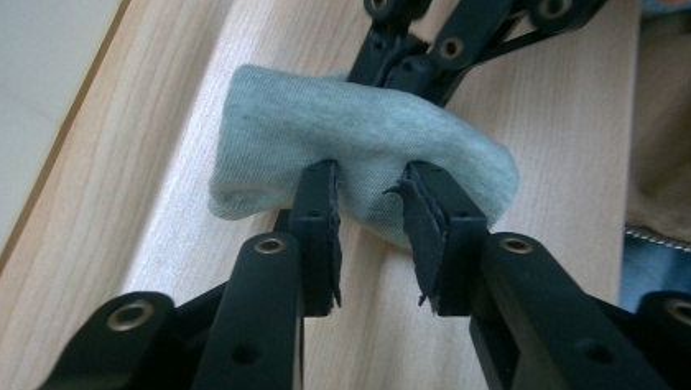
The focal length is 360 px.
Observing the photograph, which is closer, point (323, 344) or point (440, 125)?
point (440, 125)

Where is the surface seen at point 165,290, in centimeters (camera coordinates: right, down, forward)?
(-6.4, 3.4, 12.5)

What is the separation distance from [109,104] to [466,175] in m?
0.139

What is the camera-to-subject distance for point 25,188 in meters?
0.124

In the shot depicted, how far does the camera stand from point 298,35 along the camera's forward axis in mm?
151

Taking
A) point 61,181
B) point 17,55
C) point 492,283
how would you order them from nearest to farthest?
1. point 492,283
2. point 17,55
3. point 61,181

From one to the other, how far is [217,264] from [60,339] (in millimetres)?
58

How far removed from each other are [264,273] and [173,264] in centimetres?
8.0

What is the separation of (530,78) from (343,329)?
12.9 centimetres

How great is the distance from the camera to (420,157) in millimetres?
85

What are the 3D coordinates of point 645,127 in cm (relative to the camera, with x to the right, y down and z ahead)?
(15.8, -3.5, 18.6)

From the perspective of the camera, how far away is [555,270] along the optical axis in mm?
62

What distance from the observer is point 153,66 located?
145 millimetres

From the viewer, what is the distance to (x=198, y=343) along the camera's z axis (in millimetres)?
62

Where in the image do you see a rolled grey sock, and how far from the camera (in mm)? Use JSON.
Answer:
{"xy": [359, 135], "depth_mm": 80}

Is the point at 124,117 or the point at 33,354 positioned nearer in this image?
the point at 33,354

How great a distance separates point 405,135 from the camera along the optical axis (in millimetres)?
81

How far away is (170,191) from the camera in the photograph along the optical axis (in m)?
0.133
